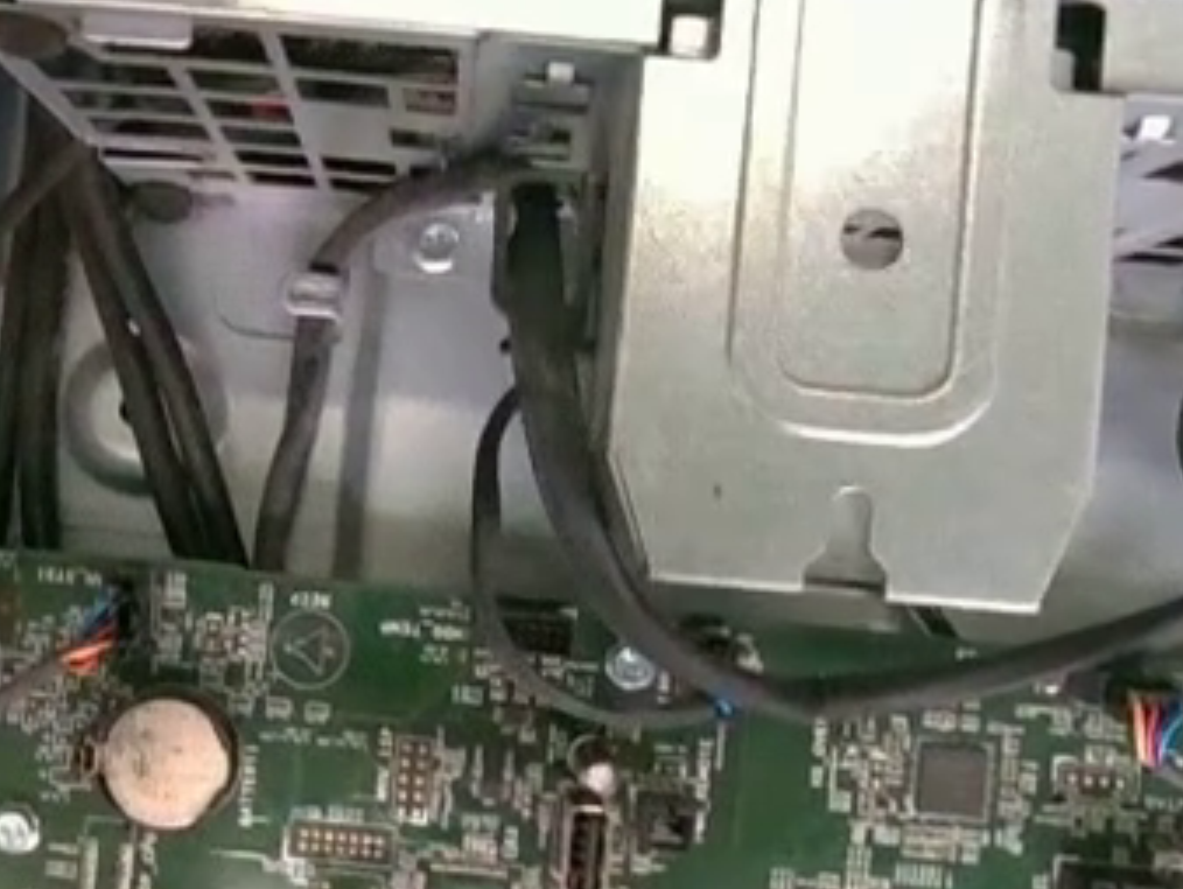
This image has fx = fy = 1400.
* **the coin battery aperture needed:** 2.1 centimetres.
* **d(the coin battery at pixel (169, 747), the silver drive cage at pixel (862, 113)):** 13.6 centimetres.
